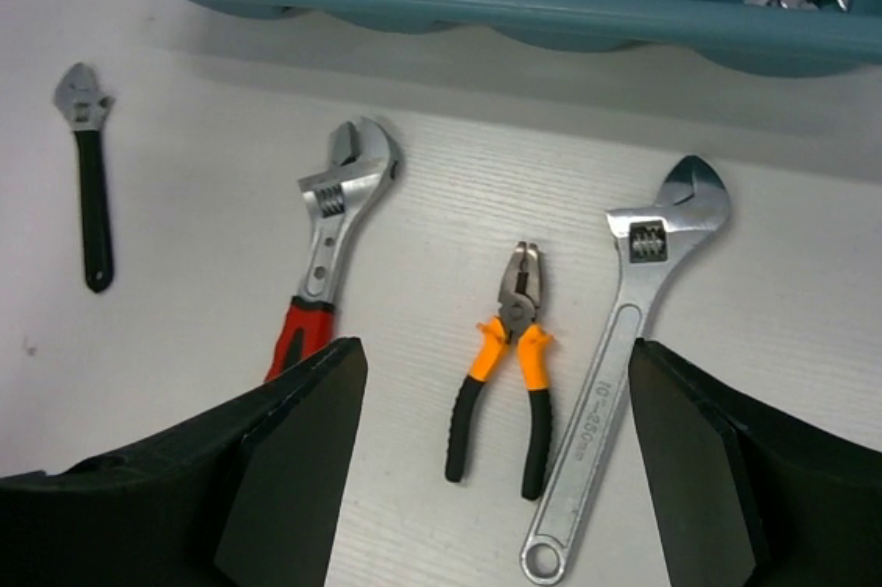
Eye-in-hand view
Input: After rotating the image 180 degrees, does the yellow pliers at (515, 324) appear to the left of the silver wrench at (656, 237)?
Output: no
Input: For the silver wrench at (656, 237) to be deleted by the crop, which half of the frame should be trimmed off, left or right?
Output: right
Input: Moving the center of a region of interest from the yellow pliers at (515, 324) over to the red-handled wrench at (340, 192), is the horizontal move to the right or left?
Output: left
